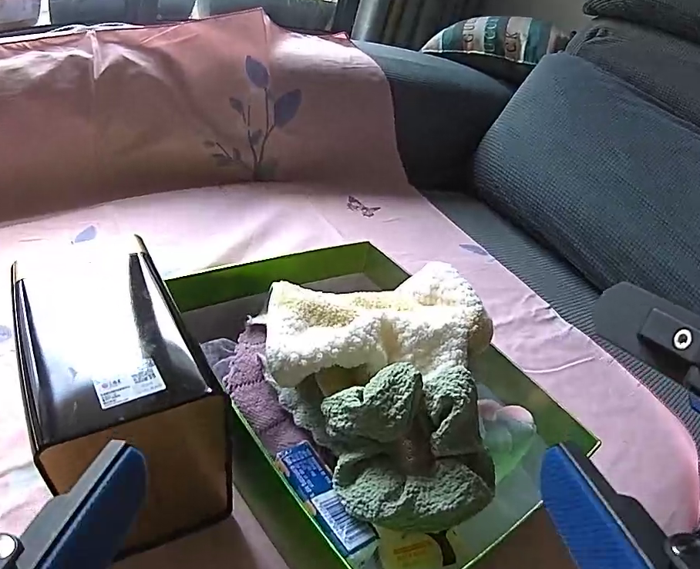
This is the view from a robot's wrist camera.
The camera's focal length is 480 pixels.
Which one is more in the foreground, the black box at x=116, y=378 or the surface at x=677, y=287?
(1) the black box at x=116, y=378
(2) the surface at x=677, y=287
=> (1)
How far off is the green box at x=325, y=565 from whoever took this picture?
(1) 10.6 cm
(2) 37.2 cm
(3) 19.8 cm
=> (3)
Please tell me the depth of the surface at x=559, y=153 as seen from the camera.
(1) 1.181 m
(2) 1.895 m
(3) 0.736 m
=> (3)
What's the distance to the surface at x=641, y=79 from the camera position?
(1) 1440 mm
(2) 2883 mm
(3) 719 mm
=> (3)
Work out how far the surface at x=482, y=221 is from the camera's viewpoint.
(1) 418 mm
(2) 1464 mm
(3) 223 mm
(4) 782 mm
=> (4)
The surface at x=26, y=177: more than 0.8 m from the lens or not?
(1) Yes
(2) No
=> (2)
